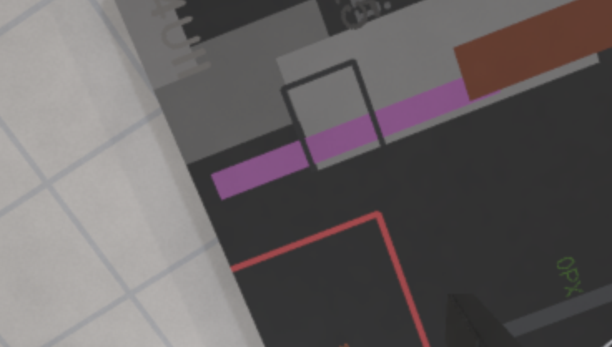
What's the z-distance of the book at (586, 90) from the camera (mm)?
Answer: I'd say 177mm.
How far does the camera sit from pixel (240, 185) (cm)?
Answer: I'd estimate 17.6cm.
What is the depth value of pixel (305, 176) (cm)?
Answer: About 17.7cm from the camera.
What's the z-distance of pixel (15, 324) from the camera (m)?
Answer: The depth is 0.190m.
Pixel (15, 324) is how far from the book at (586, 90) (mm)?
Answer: Around 158mm, point to point.
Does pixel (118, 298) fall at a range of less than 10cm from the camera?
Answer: no
